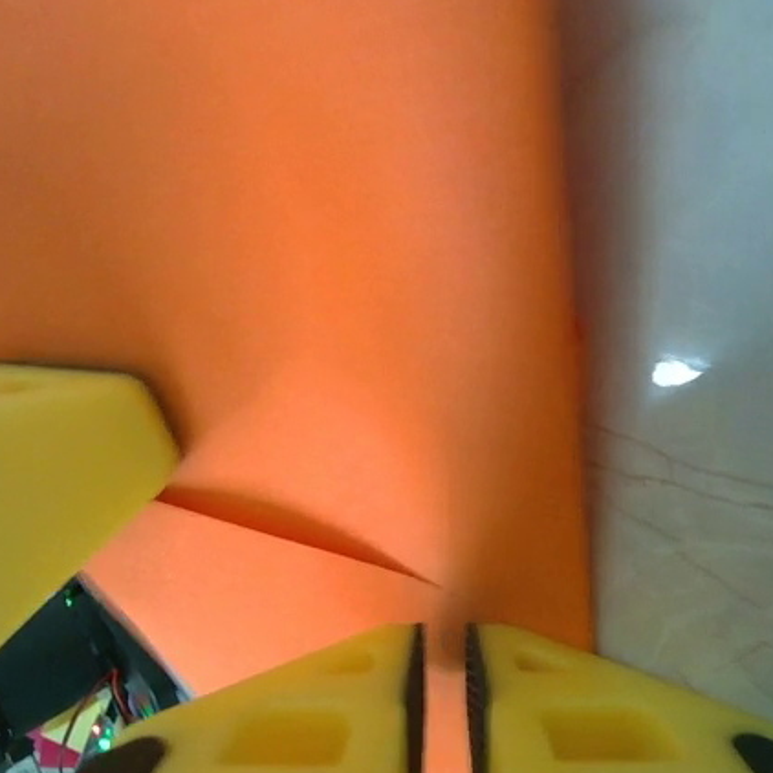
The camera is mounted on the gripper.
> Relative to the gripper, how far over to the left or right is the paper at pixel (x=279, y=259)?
18 millimeters to the left
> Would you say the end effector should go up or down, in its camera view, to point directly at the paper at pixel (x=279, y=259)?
up
